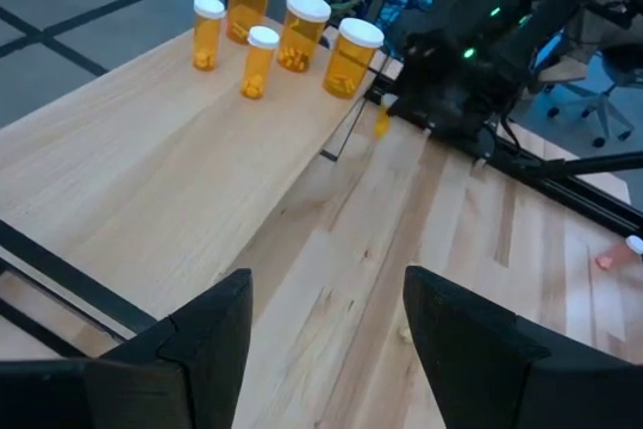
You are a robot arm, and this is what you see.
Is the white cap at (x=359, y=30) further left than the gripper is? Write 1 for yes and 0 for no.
0

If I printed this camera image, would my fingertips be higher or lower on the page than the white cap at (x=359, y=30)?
lower

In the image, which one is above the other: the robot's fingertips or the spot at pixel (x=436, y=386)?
the robot's fingertips

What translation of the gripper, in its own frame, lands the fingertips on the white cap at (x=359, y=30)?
right: 53 mm, up: 100 mm, forward: 319 mm

